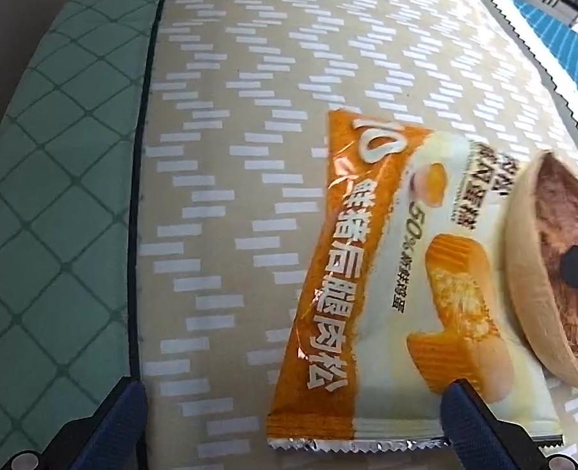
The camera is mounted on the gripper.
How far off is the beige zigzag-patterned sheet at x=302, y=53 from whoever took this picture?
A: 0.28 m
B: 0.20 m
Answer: B
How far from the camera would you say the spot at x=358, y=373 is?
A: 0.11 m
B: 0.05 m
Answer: A
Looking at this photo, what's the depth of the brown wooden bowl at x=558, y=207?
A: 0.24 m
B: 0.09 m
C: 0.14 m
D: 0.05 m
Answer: C
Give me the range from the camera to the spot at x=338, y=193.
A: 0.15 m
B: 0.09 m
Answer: A
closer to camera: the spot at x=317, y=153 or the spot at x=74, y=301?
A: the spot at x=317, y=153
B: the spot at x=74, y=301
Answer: B
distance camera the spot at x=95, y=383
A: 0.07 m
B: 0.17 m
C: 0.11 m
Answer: C
